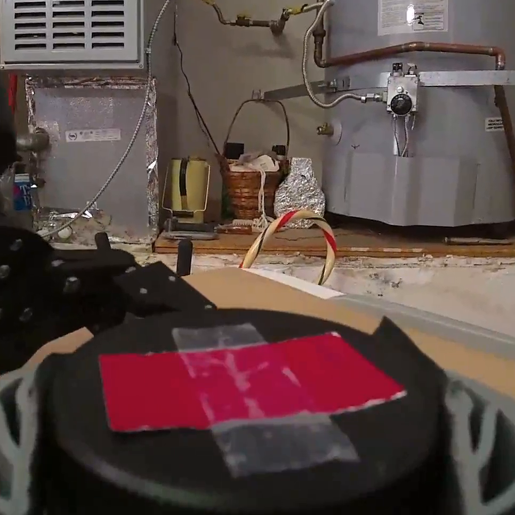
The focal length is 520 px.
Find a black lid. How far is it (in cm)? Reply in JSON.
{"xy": [159, 499], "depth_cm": 7.0}
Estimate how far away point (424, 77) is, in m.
1.344
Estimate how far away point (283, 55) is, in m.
1.887
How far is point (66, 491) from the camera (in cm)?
7.7
